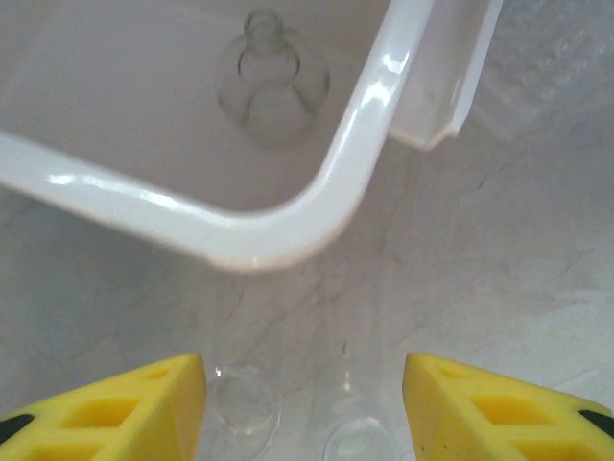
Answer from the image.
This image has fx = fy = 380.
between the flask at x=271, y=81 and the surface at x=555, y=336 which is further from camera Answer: flask at x=271, y=81
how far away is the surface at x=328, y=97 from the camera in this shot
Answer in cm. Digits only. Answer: 29.9
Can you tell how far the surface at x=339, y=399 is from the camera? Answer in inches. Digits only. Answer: 9.6
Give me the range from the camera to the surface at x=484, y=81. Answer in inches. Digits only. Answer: 11.9
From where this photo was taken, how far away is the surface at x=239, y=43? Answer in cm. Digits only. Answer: 31.2
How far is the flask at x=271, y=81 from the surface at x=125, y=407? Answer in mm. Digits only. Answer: 277
